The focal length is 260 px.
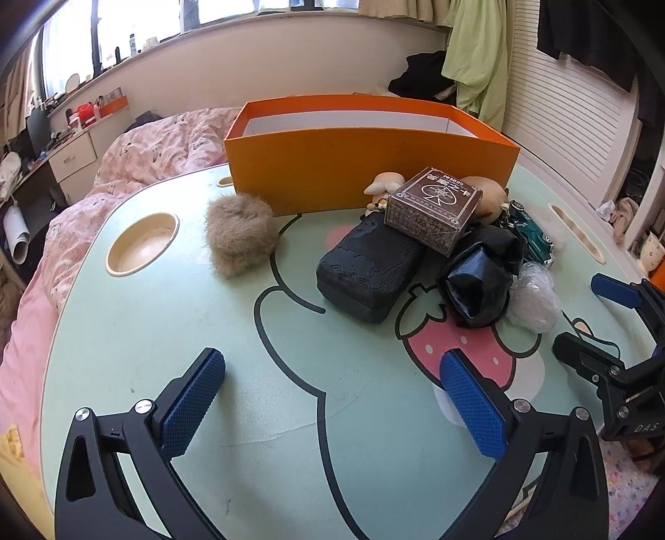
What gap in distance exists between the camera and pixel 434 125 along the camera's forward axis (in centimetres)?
25.0

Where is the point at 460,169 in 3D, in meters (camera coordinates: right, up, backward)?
(0.109, 0.094, -0.179)

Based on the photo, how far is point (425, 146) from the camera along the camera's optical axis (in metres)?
0.161

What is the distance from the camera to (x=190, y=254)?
0.172 metres

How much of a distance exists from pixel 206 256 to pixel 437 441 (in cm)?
18.3

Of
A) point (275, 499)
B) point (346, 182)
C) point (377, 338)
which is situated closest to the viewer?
point (275, 499)

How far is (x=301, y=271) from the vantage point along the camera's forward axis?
15.9 cm

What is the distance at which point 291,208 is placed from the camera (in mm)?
193

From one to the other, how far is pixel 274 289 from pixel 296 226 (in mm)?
60

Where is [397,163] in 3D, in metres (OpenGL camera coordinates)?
(0.050, 0.088, -0.170)

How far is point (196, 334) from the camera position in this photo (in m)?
0.131

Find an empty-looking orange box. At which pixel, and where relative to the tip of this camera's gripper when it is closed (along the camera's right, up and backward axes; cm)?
(366, 166), offset (2.6, 11.8, -4.0)

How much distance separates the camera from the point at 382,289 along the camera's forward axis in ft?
0.372

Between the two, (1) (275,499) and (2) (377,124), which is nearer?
(1) (275,499)

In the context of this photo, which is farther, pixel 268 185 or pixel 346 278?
pixel 268 185

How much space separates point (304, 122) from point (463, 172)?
17.1cm

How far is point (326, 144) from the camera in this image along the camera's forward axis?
0.153 metres

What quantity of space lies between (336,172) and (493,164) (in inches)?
5.62
